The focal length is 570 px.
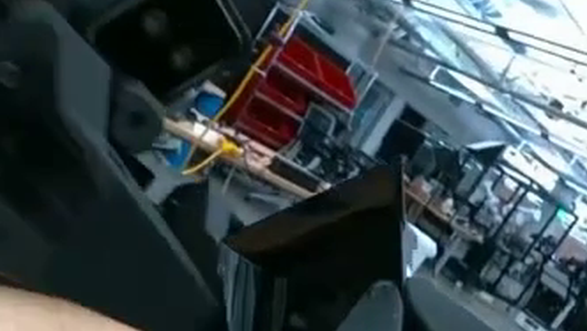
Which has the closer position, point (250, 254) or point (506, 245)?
point (250, 254)

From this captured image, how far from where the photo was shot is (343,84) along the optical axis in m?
4.939

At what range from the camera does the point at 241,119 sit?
4.620 meters

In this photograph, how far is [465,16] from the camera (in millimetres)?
4857

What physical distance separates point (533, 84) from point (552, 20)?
2.658 feet

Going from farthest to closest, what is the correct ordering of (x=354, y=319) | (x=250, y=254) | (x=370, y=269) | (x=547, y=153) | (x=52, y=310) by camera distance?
(x=547, y=153) > (x=52, y=310) > (x=250, y=254) > (x=370, y=269) > (x=354, y=319)

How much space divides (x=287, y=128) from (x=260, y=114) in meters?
0.249

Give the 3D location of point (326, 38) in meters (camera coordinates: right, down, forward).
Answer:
(0.306, -1.133, 5.186)

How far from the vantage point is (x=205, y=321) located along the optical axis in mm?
138

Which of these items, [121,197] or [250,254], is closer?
[121,197]

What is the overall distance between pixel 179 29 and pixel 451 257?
534.2 centimetres

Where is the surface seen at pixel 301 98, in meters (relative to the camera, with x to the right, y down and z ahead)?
(0.078, -0.552, 4.804)

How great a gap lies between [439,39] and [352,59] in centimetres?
82.2

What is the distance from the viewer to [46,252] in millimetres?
127

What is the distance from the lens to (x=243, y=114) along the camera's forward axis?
4617 mm

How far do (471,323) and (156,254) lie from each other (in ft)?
0.239

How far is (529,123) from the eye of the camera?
205.23 inches

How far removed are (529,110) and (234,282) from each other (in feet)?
18.199

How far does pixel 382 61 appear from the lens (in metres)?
5.239

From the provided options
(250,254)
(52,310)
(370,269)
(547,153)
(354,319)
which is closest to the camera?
(354,319)

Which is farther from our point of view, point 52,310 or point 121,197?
point 52,310

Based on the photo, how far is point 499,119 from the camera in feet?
17.330

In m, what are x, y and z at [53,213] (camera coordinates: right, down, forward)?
(-0.052, 0.011, 0.129)
